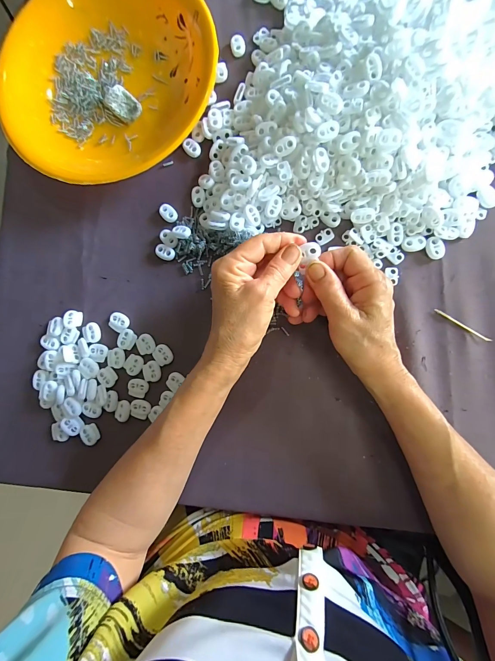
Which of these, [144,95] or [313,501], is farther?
[144,95]

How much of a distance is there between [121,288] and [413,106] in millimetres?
328

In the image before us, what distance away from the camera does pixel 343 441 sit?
29.3 cm

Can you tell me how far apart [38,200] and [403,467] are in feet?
1.605

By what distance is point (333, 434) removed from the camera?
29.4cm

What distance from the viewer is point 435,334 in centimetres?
28.9

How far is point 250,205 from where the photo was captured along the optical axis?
0.302 metres

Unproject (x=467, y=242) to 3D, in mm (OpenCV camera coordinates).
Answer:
(215, -86, 292)

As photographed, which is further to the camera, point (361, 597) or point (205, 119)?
point (205, 119)

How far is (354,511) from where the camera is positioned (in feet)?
0.964

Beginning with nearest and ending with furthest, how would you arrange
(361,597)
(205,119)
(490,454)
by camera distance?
(361,597) < (490,454) < (205,119)

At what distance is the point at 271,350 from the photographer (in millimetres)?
307

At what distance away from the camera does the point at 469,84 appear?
0.263 meters

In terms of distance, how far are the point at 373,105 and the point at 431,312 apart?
0.652ft

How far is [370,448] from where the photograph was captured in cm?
29.0

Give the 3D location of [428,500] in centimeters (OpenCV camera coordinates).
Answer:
(15.7, 14.7, 25.9)

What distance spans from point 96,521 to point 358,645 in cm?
21.2

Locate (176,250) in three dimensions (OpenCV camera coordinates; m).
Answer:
(-0.077, -0.086, 0.325)

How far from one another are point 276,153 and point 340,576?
14.23 inches

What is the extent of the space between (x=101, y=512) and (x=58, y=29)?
1.725 ft

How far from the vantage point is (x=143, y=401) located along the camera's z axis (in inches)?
12.45

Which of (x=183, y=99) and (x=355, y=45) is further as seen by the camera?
(x=183, y=99)

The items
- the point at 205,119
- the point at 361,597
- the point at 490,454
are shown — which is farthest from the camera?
the point at 205,119
